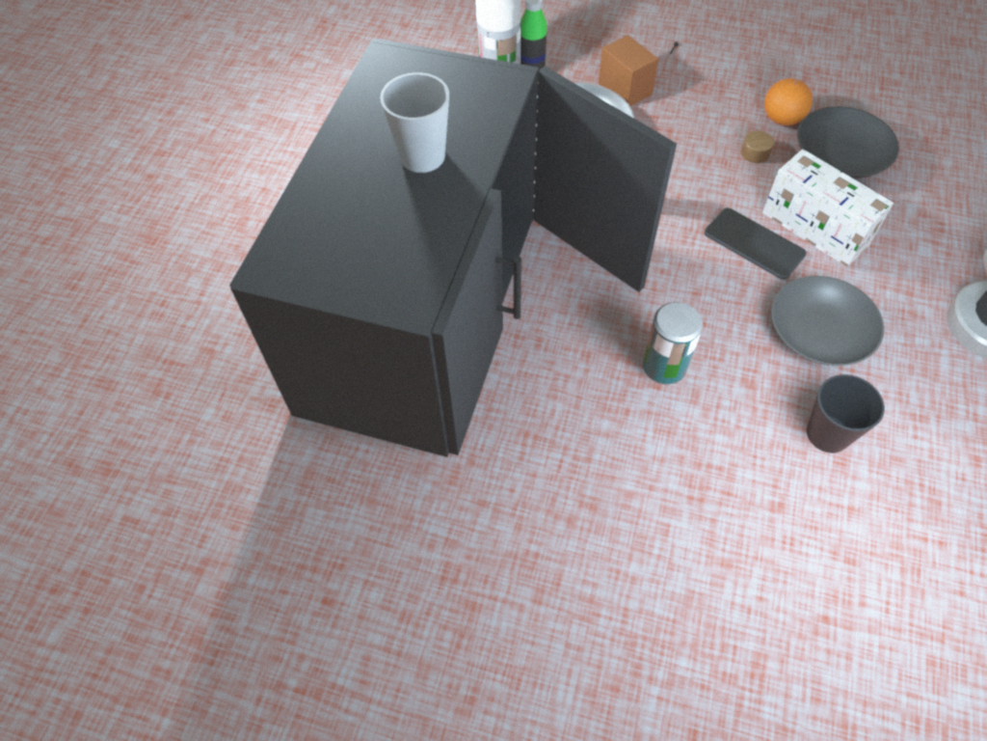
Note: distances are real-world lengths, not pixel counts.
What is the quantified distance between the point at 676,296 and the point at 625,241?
13.2 centimetres

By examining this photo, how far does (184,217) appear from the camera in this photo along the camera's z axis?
1.395 m

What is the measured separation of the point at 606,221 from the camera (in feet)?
4.034

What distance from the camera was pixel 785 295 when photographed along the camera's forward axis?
1257 mm

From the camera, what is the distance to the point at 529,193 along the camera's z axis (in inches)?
51.80

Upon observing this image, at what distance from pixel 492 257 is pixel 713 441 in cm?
41.2

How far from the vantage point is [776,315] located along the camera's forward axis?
1238mm

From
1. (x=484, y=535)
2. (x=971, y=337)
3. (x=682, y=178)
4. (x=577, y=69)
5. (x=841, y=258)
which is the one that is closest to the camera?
(x=484, y=535)

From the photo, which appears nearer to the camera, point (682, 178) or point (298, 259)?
point (298, 259)

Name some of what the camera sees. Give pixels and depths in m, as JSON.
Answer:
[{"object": "cylinder", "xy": [757, 147], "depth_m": 1.415}, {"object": "bowl", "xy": [827, 320], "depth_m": 1.255}]

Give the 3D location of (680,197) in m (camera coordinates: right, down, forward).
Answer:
(0.318, -0.295, 1.398)

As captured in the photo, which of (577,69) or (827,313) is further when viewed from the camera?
(577,69)

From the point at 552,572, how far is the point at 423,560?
16.9 centimetres

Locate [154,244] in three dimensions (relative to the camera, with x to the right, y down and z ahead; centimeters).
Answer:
(-56.4, -20.9, 136.5)

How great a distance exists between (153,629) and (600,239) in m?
0.830

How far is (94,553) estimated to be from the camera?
1.088 m

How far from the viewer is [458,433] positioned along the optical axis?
1.110 metres

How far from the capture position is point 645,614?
3.390 feet
